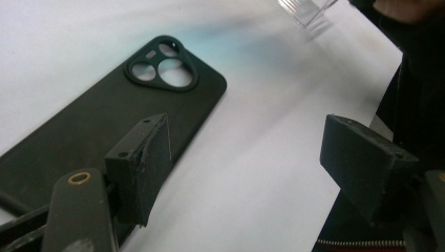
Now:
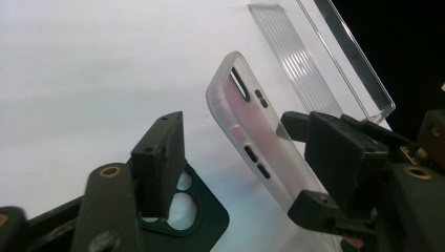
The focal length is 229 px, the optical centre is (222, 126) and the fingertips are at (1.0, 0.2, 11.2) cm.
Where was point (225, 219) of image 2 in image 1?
[222, 82]
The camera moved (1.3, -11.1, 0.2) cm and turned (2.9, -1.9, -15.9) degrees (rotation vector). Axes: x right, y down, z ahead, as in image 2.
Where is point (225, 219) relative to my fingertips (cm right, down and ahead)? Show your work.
Match in image 1: (222, 82)
Lens distortion: small
Corrected for the turn = (222, 82) rotated by (-2.9, 1.9, 15.9) degrees = (240, 96)
Disparity in y = 96 - 219 = -123 px
Pixels from centre = 96 - 126 = -30 px
Depth = (focal length * move down - pixels from centre * move ahead) / disparity = (229 * (-11.1) - (-30) * 0.2) / (-123) = (-2541.9 - (-6)) / (-123) = -2535.9 / (-123) = 20.6 cm
Right of the camera ≈ 0.2 cm
Down from the camera ≈ 8.5 cm
From the fingertips = (right, down, depth) - fingertips = (0.2, 8.5, 20.6) - (1.0, 0.2, 11.2) = (-0.8, 8.3, 9.4) cm
Between the fingers? no
